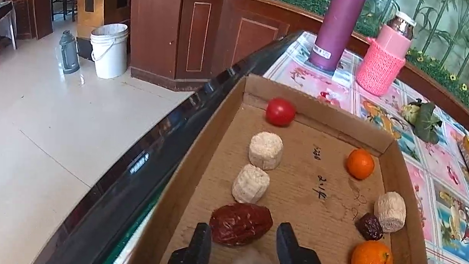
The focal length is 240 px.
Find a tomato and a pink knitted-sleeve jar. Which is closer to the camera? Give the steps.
Tomato: at (280, 112), depth ≈ 24.7 cm
Pink knitted-sleeve jar: at (380, 67), depth ≈ 37.6 cm
Compare the depths: 24.7 < 37.6
Closer to the camera: tomato
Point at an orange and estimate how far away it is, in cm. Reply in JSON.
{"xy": [372, 258], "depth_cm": 14.6}
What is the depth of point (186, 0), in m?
1.065
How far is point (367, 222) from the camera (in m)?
0.182
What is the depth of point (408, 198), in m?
0.197
